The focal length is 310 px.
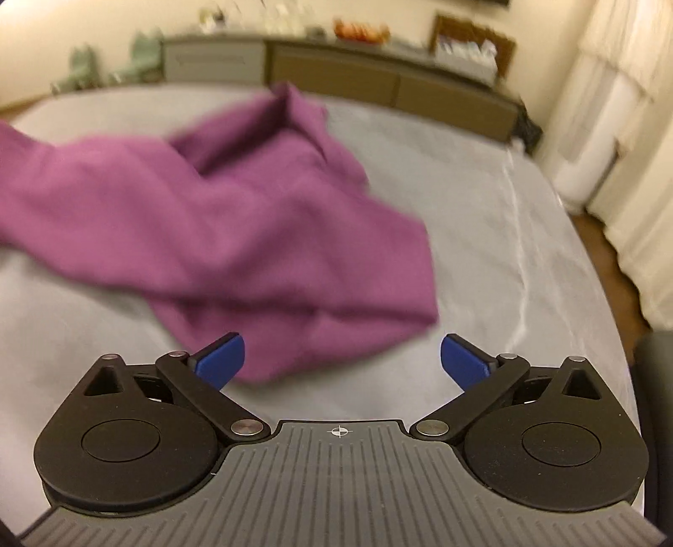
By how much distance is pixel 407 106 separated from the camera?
4.006 feet

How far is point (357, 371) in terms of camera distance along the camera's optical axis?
0.190 m

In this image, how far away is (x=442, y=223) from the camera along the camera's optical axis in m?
0.304

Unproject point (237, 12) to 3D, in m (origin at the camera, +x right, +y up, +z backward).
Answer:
(-0.597, 1.410, -1.206)

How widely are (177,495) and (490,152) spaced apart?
0.562 meters

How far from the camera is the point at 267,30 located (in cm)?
113.3

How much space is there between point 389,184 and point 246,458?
1.049 feet

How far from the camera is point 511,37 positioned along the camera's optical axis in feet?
3.773

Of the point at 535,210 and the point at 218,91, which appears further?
the point at 218,91

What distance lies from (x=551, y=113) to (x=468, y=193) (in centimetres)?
174.9

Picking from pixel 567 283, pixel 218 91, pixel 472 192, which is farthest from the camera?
pixel 218 91

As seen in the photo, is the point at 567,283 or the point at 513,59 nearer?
the point at 567,283

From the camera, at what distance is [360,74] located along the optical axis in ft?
3.757

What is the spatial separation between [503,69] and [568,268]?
1.576 m

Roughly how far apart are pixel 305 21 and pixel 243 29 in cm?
36.7

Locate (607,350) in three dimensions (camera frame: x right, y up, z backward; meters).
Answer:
(0.269, -0.085, -0.226)

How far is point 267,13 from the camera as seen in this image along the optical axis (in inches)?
47.99

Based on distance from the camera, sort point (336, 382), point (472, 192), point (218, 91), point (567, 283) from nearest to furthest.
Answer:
point (336, 382)
point (567, 283)
point (472, 192)
point (218, 91)

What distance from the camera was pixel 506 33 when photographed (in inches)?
44.98

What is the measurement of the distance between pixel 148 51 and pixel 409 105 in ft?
5.321

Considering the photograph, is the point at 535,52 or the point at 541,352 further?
the point at 535,52

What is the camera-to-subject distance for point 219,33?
43.88 inches

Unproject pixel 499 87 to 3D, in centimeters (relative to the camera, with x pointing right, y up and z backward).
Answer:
(76.6, 89.2, -121.2)
